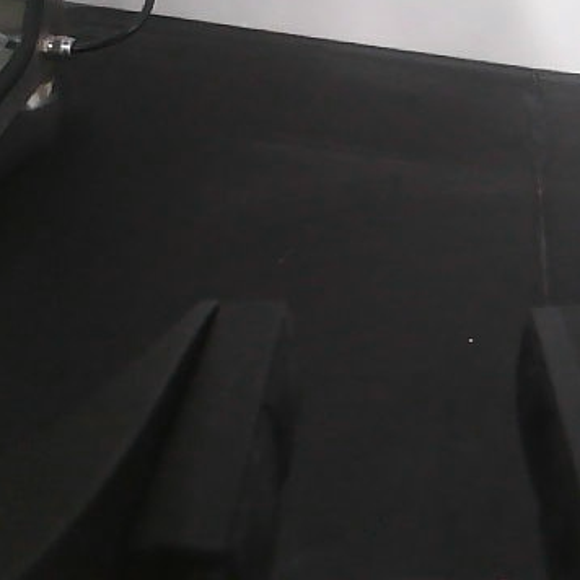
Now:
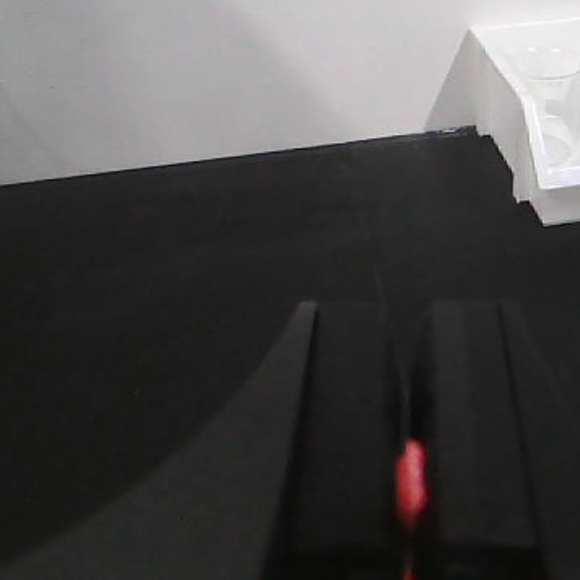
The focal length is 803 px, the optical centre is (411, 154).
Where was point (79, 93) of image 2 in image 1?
out of view
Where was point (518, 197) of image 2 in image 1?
out of view
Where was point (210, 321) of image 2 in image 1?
[359, 238]
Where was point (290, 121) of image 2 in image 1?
[486, 30]
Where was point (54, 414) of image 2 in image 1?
[186, 292]
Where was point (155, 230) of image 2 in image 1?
[321, 114]
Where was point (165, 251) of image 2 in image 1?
[326, 142]
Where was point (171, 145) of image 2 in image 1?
[356, 23]
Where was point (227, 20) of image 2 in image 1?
out of view
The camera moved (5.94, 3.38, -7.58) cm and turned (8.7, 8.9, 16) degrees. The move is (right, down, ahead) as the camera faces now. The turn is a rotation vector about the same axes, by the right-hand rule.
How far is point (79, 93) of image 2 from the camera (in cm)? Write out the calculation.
Match in image 1: out of view, so can't triangulate
Depth: about 77.7 cm
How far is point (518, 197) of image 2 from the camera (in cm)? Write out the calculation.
Match in image 1: out of view, so can't triangulate
Depth: about 72.6 cm
